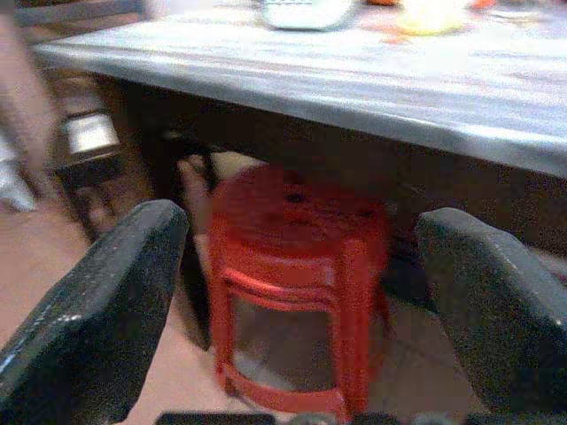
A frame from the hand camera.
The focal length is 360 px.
<question>Range to the point at (330, 241)? Measure in cm. Tell me briefly.</question>
<answer>51.1 centimetres, roughly.</answer>
<question>in the picture how much farther away the point at (33, 145) is than the point at (128, 359)
Measure in cm. Tell me briefly.</question>
<answer>Approximately 106.2 centimetres.</answer>
<question>distance the point at (330, 241) and the point at (452, 146)
Measure in cm. Tell me briefly.</question>
<answer>30.9 centimetres</answer>
<question>distance the point at (176, 60) and the point at (565, 199)
Measure in cm. Tell me briefly.</question>
<answer>About 34.8 centimetres, straight-line.</answer>
<question>What's the camera's distance to the point at (482, 310)? Measure in cm. Tell me briefly.</question>
<answer>7.3 centimetres, roughly.</answer>
<question>the camera and the point at (452, 146) less than 50 centimetres apart? (yes/no)</question>
<answer>yes</answer>
<question>Tell me how much more distant the point at (176, 60) is than the point at (565, 199). Measure in cm. Tell me briefly.</question>
<answer>About 16.0 centimetres.</answer>
